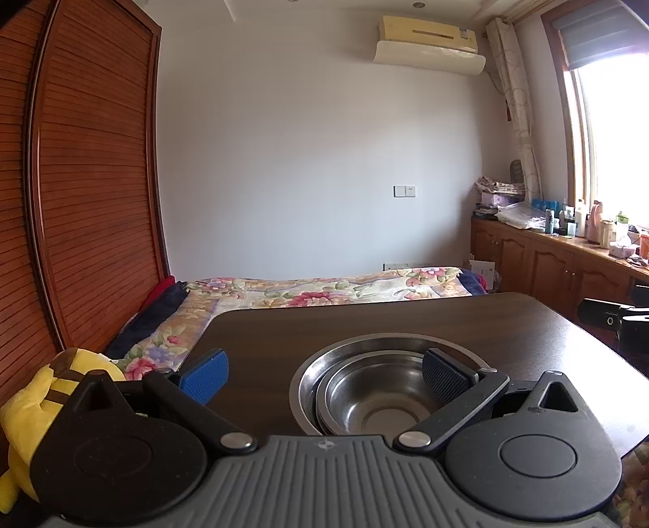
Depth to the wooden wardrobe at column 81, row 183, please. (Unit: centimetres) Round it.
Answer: 69
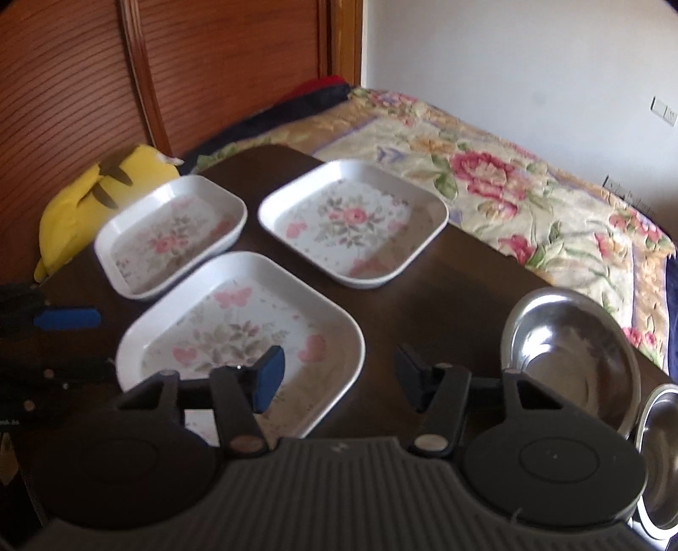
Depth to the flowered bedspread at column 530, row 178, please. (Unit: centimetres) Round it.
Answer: 89
